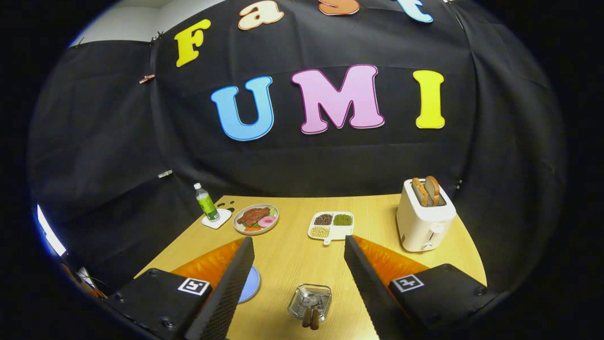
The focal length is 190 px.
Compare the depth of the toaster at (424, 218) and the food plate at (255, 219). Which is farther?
The food plate.
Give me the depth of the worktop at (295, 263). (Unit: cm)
50.7 cm.
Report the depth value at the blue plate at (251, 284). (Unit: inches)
16.9 in.
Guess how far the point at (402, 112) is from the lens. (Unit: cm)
65.8 cm.
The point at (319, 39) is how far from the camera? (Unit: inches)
23.1 in.
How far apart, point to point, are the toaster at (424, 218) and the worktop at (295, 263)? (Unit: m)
0.394 m.
